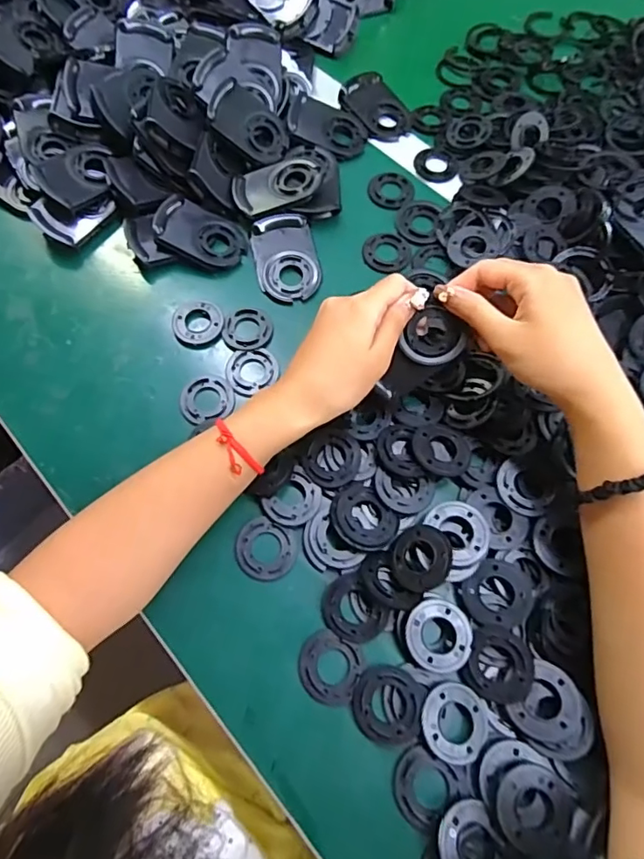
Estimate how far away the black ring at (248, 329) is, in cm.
45.3
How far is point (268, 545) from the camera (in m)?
0.376
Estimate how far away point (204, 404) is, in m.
0.425
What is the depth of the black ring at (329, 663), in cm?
34.8
